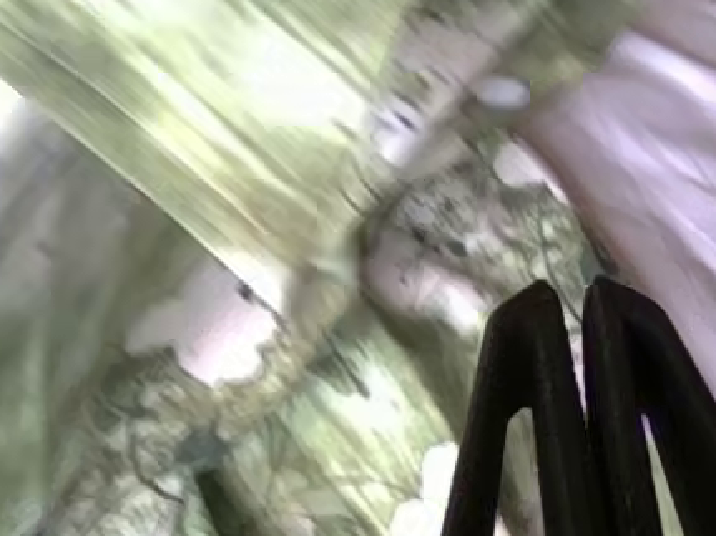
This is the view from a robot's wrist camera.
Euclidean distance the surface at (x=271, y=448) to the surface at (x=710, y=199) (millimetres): 248
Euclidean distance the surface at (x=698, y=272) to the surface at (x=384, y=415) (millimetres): 186
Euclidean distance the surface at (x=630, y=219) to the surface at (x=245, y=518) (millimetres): 223
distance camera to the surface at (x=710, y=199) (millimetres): 490
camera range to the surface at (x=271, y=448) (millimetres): 365
